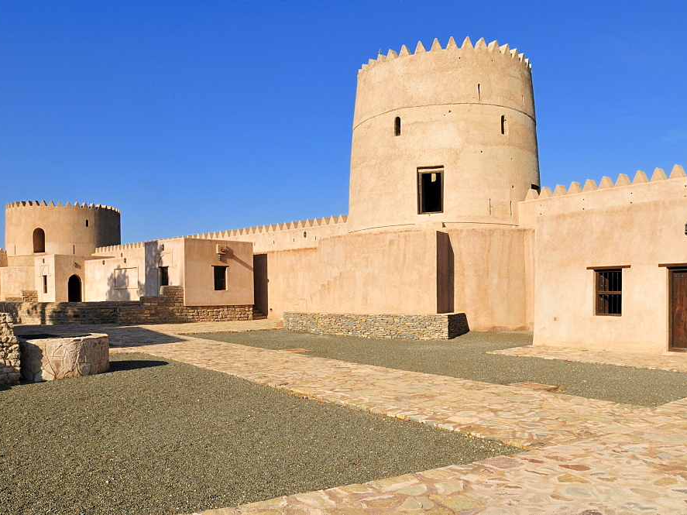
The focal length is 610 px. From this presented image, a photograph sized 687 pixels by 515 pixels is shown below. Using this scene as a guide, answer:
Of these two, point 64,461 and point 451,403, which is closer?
point 64,461

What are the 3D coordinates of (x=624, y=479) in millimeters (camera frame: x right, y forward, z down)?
(1832, 3941, 1449)

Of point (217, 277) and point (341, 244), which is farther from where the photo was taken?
point (217, 277)

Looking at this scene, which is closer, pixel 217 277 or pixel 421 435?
pixel 421 435

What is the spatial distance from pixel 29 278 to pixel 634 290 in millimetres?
30035

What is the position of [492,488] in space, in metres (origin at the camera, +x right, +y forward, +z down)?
(0.95, 3.83, 1.46)

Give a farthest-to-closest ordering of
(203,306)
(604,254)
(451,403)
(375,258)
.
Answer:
1. (203,306)
2. (375,258)
3. (604,254)
4. (451,403)

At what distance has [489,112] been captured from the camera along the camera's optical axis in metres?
17.1

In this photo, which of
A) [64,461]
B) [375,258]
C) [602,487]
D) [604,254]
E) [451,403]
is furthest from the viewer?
[375,258]

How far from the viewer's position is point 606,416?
230 inches

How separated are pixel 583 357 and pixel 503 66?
391 inches

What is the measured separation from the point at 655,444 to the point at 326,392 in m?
3.65

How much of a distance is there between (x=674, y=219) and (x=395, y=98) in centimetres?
903

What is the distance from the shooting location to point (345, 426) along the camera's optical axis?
5.70m

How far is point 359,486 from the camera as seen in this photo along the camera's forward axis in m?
3.94

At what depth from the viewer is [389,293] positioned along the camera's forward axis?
1583cm

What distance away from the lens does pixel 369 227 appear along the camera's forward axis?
1813 cm

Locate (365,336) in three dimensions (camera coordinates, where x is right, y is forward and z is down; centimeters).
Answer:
(58, 1575, 205)

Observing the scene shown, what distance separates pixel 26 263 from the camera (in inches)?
1320

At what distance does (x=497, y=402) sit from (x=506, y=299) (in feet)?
32.2

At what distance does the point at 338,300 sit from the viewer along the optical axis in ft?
56.6

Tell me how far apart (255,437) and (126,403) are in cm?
228

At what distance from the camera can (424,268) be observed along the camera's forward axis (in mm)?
15224
